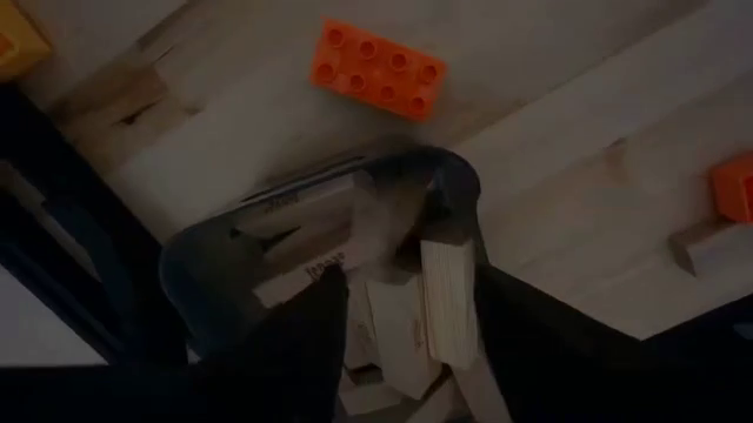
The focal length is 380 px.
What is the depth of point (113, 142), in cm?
22.0
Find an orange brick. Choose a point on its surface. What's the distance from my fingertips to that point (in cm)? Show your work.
Where the fingertips would meet: pixel (414, 281), depth ≈ 11.0 cm
Orange brick: pixel (379, 68), depth ≈ 18.9 cm
Ahead = object depth - fingertip depth = 18.9 - 11.0 = 7.9 cm
Right of the fingertips ≈ -1.0 cm
Down from the fingertips ≈ -9.2 cm
Distance = sqrt(ahead^2 + right^2 + down^2) = sqrt(7.9^2 + (-1.0)^2 + (-9.2)^2) = 12.2 cm
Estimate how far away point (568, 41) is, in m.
0.20
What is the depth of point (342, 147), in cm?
22.3
